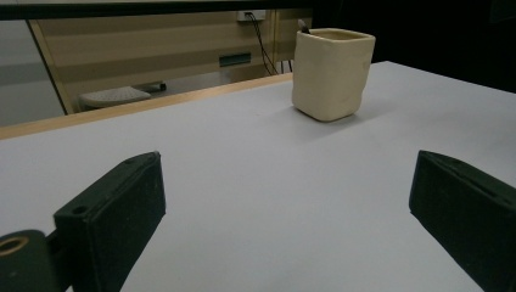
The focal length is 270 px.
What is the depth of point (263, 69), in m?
1.705
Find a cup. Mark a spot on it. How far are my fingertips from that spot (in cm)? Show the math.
Where the fingertips would meet: at (280, 163), depth ≈ 11.4 cm
Cup: at (334, 50), depth ≈ 30.4 cm
Ahead = object depth - fingertip depth = 30.4 - 11.4 = 19.0 cm
Right of the fingertips ≈ 7.8 cm
Down from the fingertips ≈ -11.8 cm
Distance = √(ahead² + right² + down²) = √(19.0² + 7.8² + (-11.8)²) = 23.7 cm
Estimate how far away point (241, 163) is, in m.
0.279
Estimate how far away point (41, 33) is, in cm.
103.8
